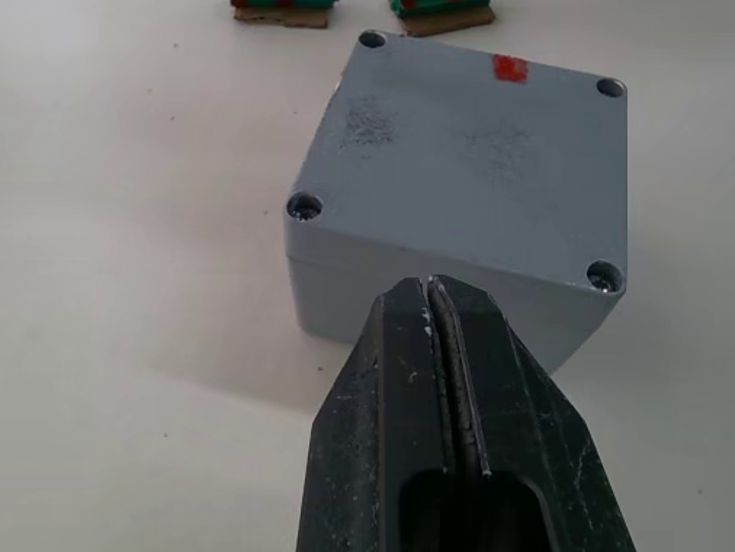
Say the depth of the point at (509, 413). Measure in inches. Around 2.4 in.
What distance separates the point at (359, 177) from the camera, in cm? Roughly 12.4 cm.
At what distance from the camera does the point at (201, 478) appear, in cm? I'd estimate 13.8 cm.
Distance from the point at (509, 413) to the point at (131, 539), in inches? Looks like 4.2 in.
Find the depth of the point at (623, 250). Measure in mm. Looks like 116 mm.
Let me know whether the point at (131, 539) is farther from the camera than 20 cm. no
